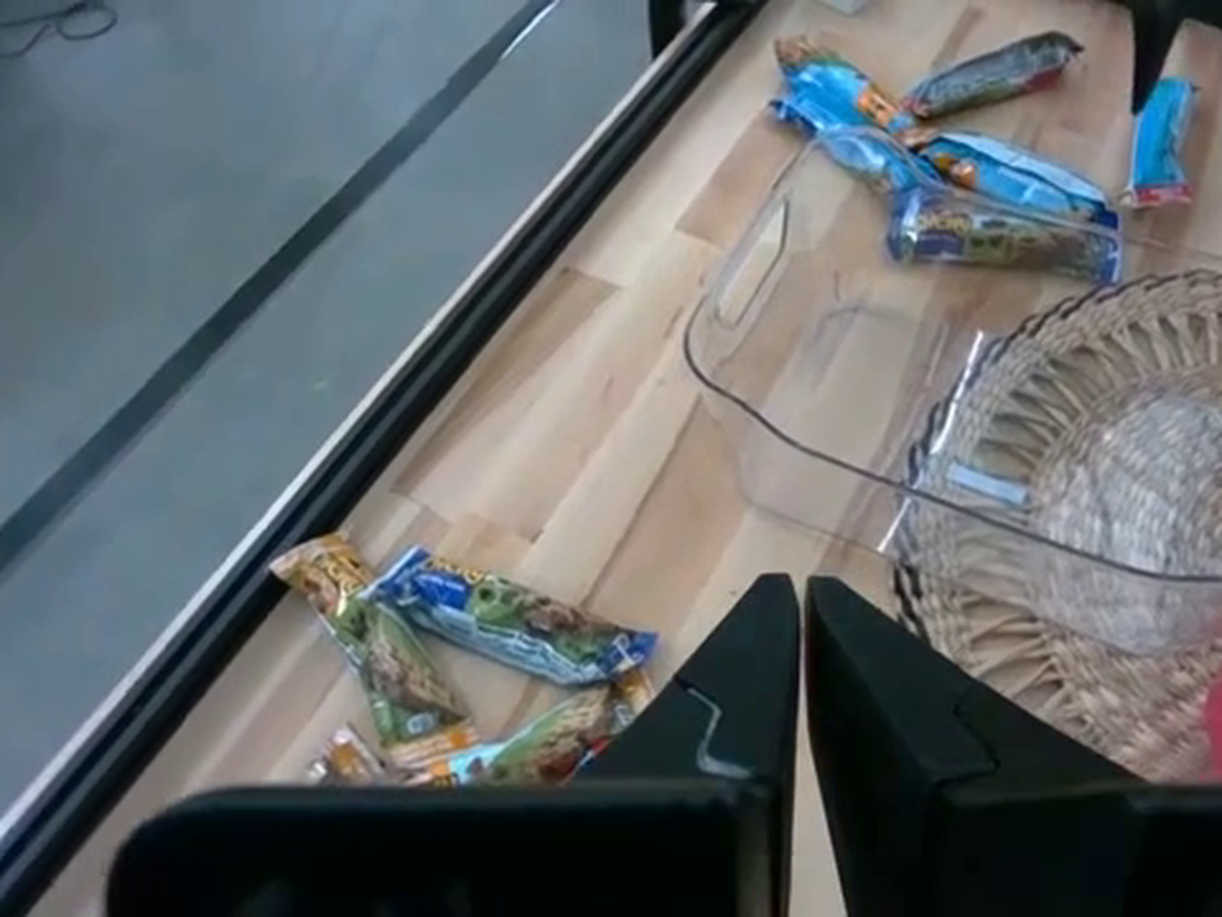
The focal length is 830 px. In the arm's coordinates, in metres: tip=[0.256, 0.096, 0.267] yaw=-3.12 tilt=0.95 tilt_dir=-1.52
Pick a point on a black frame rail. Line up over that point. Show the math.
Black frame rail: pixel (44, 836)
Spot straight below the gripper: (781, 886)
Error right in the image ≈ -0.308 m
Error up in the image ≈ 0.019 m
Image right, in the arm's axes = (cos(yaw), sin(yaw)) = (cos(-3.12), sin(-3.12)) = (-1.000, -0.022)
Image up, in the arm's axes = (-sin(yaw), cos(yaw)) = (0.022, -1.000)
Move = error right * image right + error up * image up = -0.308 * (-1.000, -0.022) + 0.019 * (0.022, -1.000) = (0.308, -0.012) m
Goal = tip + move = (0.256, 0.096) + (0.308, -0.012) = (0.564, 0.084) m
Distance to move = sqrt(0.308^2 + (-0.012)^2) = 0.308 m
Lined up already (within 0.02 m)? 0.308 >= 0.02, so no
